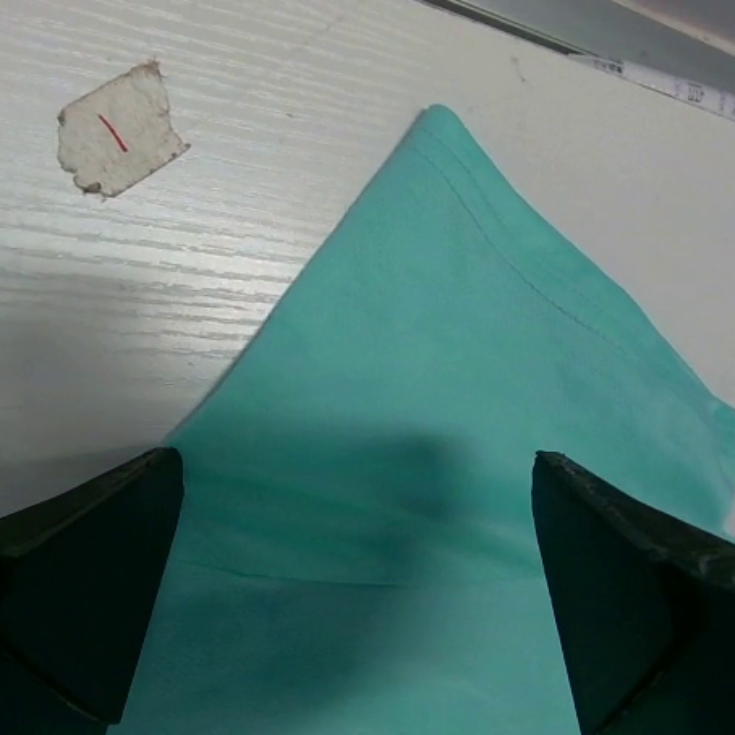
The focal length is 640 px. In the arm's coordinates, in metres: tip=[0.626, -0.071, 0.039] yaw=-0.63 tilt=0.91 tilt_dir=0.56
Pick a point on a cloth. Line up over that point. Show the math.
Cloth: at (352, 620)
Going straight down, the gripper lands at: (321, 452)
Offset right in the image ≈ 0.010 m
Offset up in the image ≈ -0.049 m
Image right, in the arm's axes = (cos(yaw), sin(yaw)) = (cos(-0.63), sin(-0.63)) = (0.808, -0.589)
Image up, in the arm's axes = (-sin(yaw), cos(yaw)) = (0.589, 0.808)
Move = offset right × image right + offset up × image up = 0.010 × (0.808, -0.589) + (-0.049) × (0.589, 0.808) = (-0.021, -0.045) m
New position = tip + move = (0.626, -0.071) + (-0.021, -0.045) = (0.605, -0.116) m
Distance to move = √((-0.021)² + (-0.045)²) = 0.050 m
Lined up already (within 0.02 m)? 0.050 ≥ 0.02, so no
